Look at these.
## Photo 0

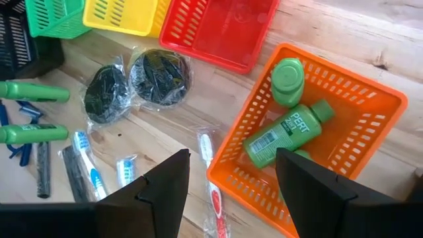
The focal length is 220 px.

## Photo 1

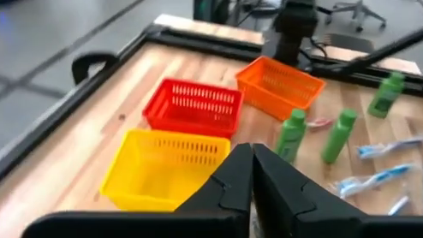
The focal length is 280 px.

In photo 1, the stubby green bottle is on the right.
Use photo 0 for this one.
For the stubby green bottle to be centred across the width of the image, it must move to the right.
